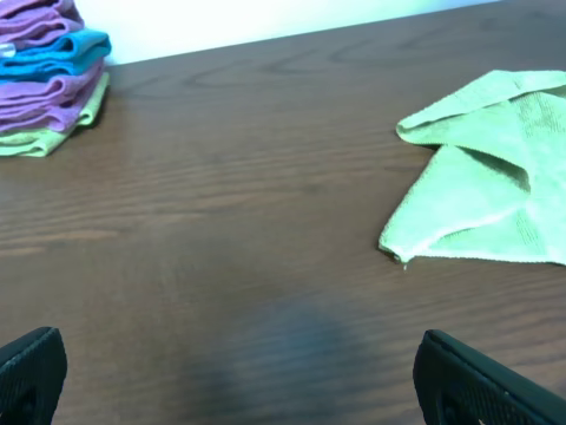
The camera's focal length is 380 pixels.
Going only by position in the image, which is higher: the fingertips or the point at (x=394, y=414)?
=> the fingertips
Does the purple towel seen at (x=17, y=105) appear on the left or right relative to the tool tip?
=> left
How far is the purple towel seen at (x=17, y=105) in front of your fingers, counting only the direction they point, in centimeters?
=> 33.6
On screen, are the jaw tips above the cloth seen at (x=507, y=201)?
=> no
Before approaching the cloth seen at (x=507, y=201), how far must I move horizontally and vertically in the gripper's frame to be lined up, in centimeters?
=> right 21.6; down 5.2
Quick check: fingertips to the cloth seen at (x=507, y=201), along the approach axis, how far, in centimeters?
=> 20.5
